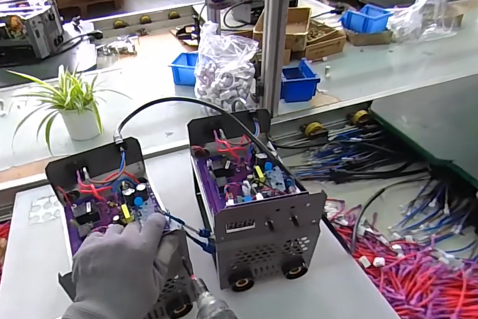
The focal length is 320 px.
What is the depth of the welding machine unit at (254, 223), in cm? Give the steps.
Endpoints: (246, 110), (287, 279)
Real size ≈ 28.6 cm
Size in the image = √((287 - 246)² + (279 - 110)²) = 174 px
Depth = focal length × real size / size in the image = 320 × 28.6 / 174 = 52.6 cm
